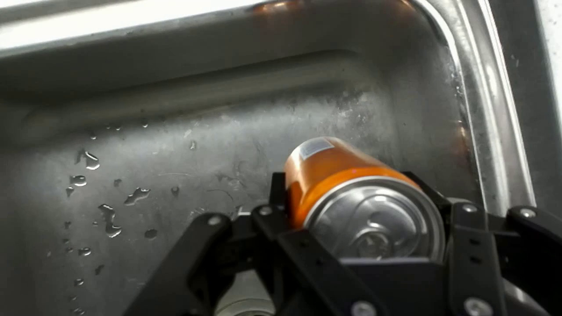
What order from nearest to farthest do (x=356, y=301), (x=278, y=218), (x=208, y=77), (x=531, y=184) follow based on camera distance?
1. (x=356, y=301)
2. (x=278, y=218)
3. (x=531, y=184)
4. (x=208, y=77)

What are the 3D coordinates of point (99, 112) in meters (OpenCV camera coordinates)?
(-0.166, -0.042, 0.290)

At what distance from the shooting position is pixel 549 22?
19.1cm

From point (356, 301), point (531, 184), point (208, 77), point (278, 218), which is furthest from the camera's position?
point (208, 77)

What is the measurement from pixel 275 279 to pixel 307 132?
0.199m

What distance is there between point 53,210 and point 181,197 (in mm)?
117

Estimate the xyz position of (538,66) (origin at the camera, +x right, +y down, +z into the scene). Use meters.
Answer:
(0.145, -0.053, 0.183)

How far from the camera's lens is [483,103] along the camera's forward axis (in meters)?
0.183

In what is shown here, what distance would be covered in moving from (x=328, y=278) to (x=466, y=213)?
7.0 centimetres

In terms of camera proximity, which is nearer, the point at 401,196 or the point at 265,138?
the point at 401,196

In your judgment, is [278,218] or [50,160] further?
[50,160]

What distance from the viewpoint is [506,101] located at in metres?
0.181

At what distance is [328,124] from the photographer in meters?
0.293

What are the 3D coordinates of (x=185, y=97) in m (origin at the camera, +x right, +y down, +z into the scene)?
(-0.089, -0.055, 0.292)

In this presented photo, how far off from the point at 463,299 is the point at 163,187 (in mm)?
271

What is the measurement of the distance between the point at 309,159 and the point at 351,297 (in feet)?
0.302

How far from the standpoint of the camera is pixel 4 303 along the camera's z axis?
265mm

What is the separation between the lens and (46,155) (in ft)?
0.963

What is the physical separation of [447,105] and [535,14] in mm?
67

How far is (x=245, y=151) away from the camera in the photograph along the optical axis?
29.6cm

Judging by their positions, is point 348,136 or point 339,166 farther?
point 348,136

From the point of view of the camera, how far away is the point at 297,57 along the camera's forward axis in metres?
0.282

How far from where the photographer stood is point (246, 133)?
29.5 centimetres
